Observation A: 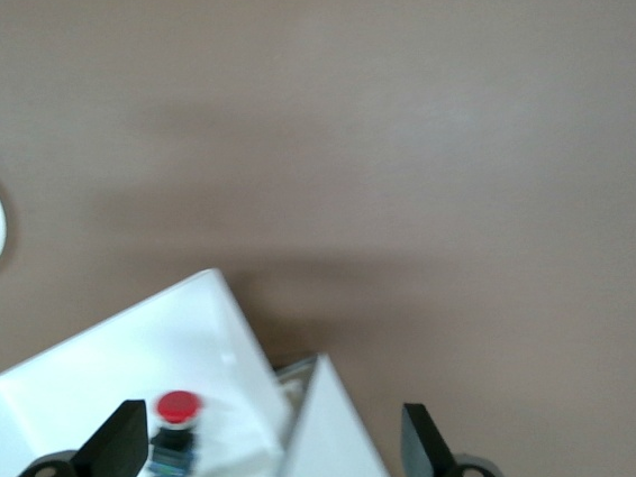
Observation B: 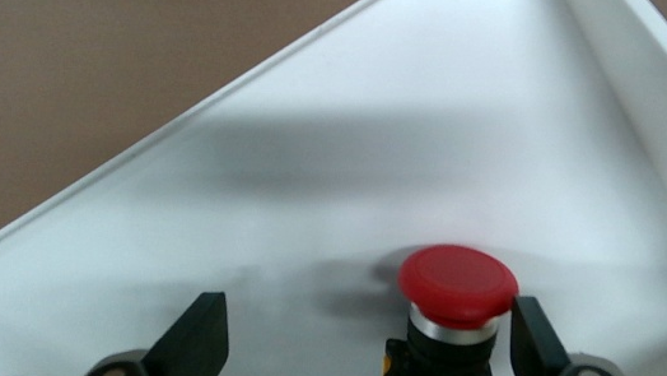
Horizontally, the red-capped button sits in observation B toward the right.
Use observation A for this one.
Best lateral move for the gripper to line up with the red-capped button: left.
